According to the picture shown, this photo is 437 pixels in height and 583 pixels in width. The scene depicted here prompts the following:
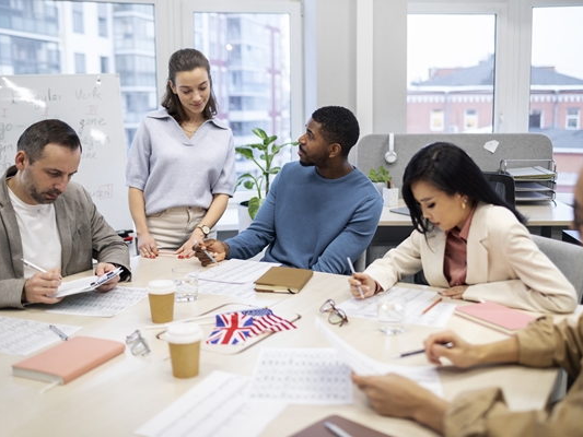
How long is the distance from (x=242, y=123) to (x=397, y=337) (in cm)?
294

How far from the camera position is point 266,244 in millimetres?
2437

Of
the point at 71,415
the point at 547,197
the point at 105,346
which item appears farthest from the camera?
the point at 547,197

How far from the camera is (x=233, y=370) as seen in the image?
120 centimetres

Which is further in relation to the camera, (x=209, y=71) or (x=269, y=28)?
(x=269, y=28)

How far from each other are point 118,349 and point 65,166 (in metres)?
0.77

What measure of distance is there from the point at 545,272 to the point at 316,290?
0.65 metres

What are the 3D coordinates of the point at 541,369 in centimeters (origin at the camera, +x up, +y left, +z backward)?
(-30, -50, -116)

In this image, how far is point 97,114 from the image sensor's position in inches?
136

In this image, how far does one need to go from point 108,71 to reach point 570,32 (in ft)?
10.5

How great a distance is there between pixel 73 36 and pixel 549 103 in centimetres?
330

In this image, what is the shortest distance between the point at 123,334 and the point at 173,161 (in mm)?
1126

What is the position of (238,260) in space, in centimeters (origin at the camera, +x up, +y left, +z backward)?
(-16, 20, -219)

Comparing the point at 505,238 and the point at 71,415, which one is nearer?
the point at 71,415

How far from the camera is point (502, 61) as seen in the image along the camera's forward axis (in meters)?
4.08

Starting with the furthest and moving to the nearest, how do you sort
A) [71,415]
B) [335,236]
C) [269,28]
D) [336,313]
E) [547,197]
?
[269,28] > [547,197] > [335,236] > [336,313] > [71,415]

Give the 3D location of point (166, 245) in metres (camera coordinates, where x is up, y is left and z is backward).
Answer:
(-0.11, 0.53, -2.48)

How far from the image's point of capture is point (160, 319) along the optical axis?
1.49m

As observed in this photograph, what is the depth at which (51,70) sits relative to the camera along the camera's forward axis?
377 cm

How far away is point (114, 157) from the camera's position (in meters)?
3.48

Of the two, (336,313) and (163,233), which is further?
(163,233)

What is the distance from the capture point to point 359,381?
1045 mm

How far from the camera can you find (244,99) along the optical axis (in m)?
4.06
